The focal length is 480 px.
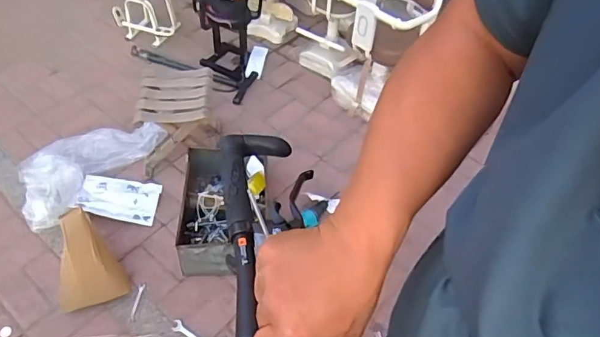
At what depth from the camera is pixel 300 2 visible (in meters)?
2.321

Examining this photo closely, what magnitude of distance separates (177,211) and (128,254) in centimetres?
22.0

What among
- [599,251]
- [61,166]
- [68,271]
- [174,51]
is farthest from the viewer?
[174,51]

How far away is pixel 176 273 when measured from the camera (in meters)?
1.480

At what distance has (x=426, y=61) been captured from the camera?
0.404m

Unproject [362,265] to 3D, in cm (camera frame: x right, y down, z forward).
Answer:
(4.7, 7.4, 36.9)

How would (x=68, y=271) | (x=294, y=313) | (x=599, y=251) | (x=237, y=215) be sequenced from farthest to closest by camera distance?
(x=68, y=271), (x=237, y=215), (x=294, y=313), (x=599, y=251)

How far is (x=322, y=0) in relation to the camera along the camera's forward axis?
1951 millimetres

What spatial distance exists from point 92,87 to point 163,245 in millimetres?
864

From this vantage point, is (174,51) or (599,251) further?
(174,51)

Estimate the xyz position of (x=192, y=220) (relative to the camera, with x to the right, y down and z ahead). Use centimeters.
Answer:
(-34.3, 16.7, 151.8)

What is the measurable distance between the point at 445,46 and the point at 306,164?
133.5 cm

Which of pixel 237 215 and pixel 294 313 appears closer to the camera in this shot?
pixel 294 313

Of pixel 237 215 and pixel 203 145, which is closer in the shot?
pixel 237 215

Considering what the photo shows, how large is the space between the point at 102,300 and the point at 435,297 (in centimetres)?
125.7

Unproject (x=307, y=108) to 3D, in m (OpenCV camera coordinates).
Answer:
(0.029, -0.243, 1.965)

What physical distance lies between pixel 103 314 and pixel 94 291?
0.238 ft

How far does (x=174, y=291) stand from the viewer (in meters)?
1.425

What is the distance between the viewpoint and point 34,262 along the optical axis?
1.457 metres

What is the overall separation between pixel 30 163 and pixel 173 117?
1.812 feet

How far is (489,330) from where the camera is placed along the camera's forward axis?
266 mm

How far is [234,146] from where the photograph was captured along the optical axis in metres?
0.619

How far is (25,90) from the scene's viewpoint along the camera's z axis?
6.571 ft
